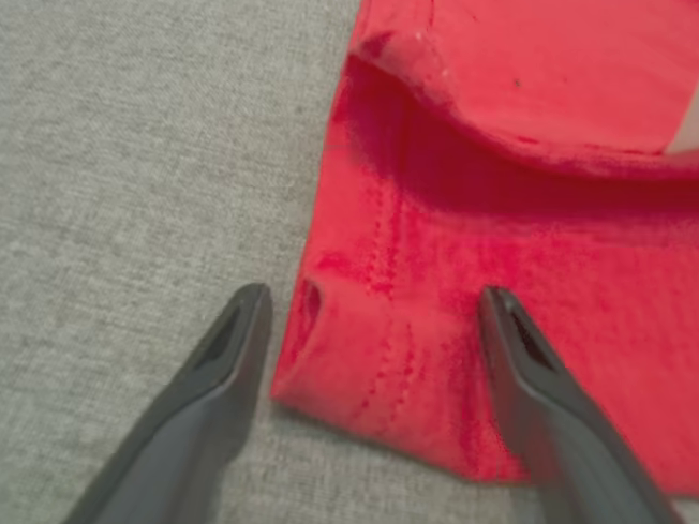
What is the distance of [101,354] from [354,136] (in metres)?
0.069

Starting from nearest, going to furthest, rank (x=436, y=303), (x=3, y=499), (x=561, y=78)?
1. (x=3, y=499)
2. (x=436, y=303)
3. (x=561, y=78)

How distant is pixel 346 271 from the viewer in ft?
0.320

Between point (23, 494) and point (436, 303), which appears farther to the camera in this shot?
point (436, 303)

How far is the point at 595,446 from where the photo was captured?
0.224ft

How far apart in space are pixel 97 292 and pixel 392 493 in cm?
6.1

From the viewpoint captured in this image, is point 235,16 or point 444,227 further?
point 235,16

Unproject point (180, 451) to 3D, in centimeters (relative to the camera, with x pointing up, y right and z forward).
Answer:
(-2.5, -2.2, 6.8)

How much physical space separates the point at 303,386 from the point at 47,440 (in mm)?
39

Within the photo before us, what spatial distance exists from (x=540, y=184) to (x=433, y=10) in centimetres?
7.1

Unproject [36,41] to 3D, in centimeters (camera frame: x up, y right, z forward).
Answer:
(5.4, -7.7, 12.8)

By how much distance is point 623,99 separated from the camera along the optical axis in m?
0.143

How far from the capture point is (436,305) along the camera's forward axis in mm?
99

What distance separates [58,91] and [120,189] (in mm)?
34

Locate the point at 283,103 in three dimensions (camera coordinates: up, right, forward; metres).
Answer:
(0.038, -0.016, 0.126)

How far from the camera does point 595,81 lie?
0.480 feet

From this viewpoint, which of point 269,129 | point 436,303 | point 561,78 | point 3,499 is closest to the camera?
point 3,499

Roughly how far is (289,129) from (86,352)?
2.55 inches

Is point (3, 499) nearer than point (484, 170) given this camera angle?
Yes

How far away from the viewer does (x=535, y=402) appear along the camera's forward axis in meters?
0.076

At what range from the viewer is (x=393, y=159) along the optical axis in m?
0.117

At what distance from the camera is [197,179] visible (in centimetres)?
10.9

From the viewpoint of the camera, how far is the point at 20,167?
0.105 metres
